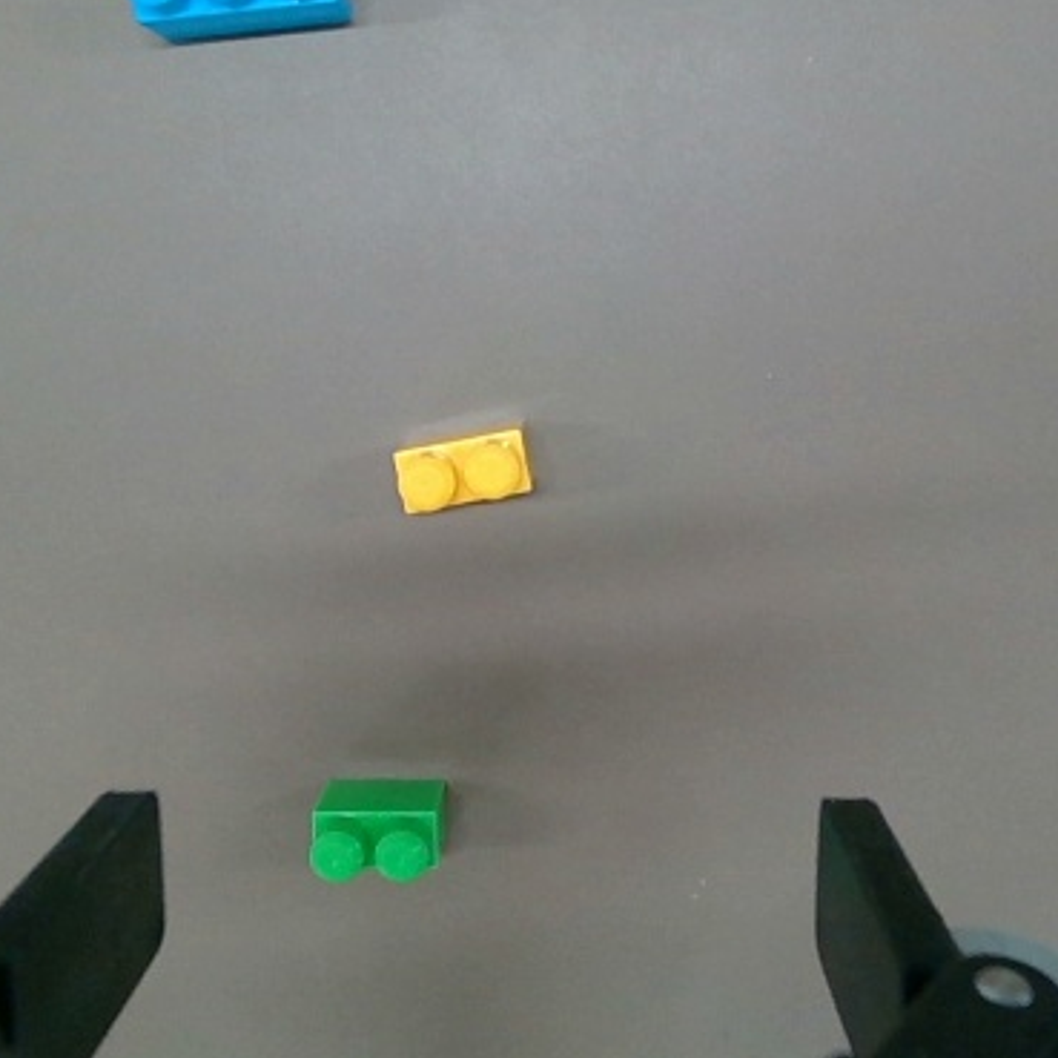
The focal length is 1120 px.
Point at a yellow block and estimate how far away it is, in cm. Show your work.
Location: (451, 474)
Endpoints: (400, 483), (530, 458)
Span in pixels = sqrt((530 - 400)**2 + (483 - 458)**2) = 132 px
Physical span ~ 6.3 cm
Distance from the camera = focal length * physical span / span in pixels = 1120 * 6.3 / 132 = 53.5 cm
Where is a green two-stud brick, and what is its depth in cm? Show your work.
Location: (388, 827)
Endpoints: (313, 831), (442, 831)
Span in pixels = 442 - 313 = 129 px
Physical span ~ 6.4 cm
Distance from the camera = focal length * physical span / span in pixels = 1120 * 6.4 / 129 = 55.6 cm
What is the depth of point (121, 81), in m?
0.550
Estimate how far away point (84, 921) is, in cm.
13.3
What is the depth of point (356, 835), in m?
0.557
